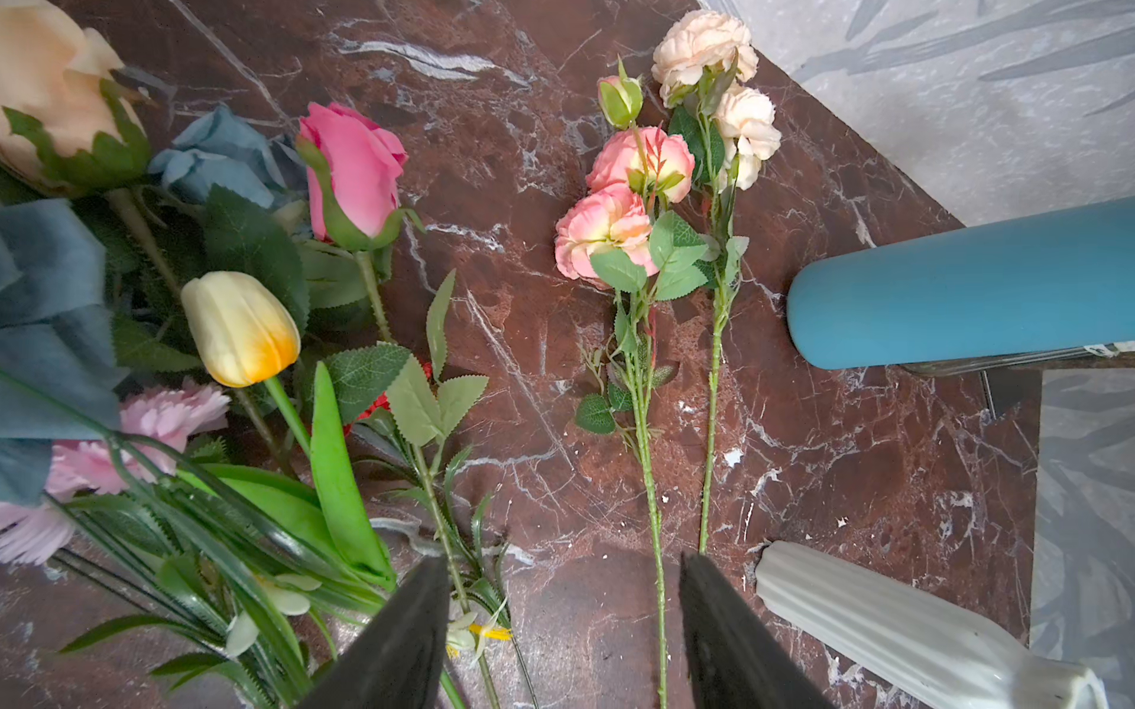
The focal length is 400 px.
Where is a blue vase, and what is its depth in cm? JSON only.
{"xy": [1026, 284], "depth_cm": 24.0}
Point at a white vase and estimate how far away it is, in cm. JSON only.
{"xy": [940, 651], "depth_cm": 23.4}
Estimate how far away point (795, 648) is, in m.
0.368
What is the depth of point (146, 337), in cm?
13.9
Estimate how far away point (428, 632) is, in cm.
8.1
